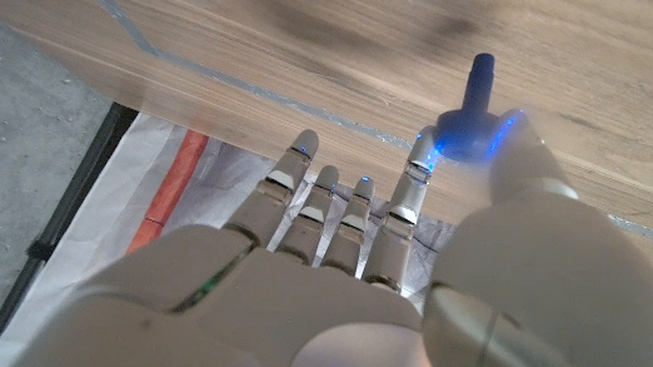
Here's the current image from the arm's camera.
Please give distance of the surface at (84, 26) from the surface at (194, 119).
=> approximately 17.4 centimetres
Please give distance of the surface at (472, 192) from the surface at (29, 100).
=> approximately 62.7 centimetres
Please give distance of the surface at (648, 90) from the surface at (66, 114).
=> approximately 69.2 centimetres
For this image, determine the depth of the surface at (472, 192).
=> approximately 34.7 centimetres
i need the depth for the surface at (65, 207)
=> approximately 53.2 centimetres
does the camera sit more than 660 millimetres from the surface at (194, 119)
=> no
